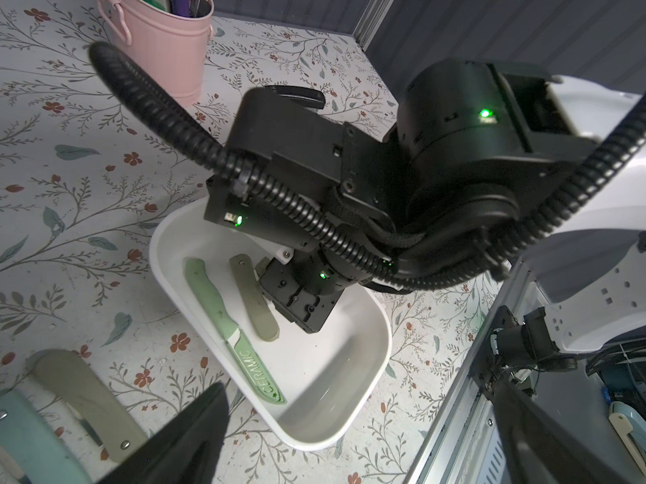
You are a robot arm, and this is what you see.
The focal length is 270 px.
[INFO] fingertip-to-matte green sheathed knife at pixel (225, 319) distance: 0.237 m
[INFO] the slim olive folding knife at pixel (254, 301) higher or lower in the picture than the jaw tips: higher
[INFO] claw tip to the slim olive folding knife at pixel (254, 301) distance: 0.247 m
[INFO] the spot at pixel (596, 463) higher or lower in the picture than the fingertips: lower
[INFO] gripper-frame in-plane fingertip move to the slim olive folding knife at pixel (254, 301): left: 0.120 m and down: 0.109 m
